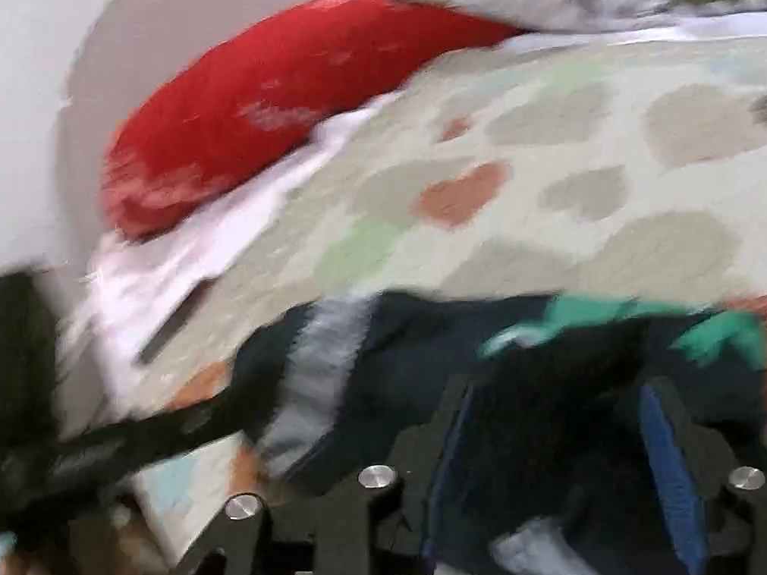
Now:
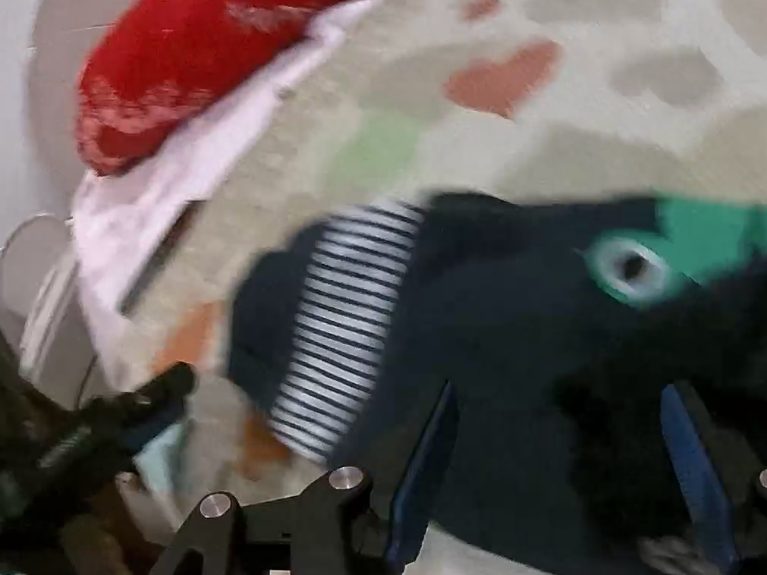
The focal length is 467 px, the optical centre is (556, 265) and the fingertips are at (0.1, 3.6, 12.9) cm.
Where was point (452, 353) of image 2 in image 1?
[400, 411]
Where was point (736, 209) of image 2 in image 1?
[615, 303]
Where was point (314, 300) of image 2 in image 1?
[295, 363]
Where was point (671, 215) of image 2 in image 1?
[557, 308]
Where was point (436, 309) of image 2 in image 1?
[382, 378]
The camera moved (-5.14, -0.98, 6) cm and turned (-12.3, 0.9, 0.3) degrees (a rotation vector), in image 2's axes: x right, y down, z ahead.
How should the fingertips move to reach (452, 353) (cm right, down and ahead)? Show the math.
Match in image 1: (400, 411)
Lens distortion: too large to triangulate
Estimated depth ≈ 18.1 cm
Right of the camera ≈ -4.2 cm
Down from the camera ≈ 3.5 cm
From the fingertips = (right, down, depth) − fingertips = (-4.2, 3.5, 18.1) − (0.1, 3.6, 12.9) = (-4.3, -0.1, 5.2) cm
Is that point where the fingertips would close? no
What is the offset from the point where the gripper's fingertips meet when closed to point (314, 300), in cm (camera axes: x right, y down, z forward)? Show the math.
Match in image 1: (295, 363)
Lens distortion: too large to triangulate
Estimated depth ≈ 20.0 cm
Right of the camera ≈ -11.5 cm
Down from the camera ≈ 1.6 cm
From the fingertips = (right, down, depth) − fingertips = (-11.5, 1.6, 20.0) − (0.1, 3.6, 12.9) = (-11.6, -2.0, 7.1) cm
Is that point where the fingertips would close? no
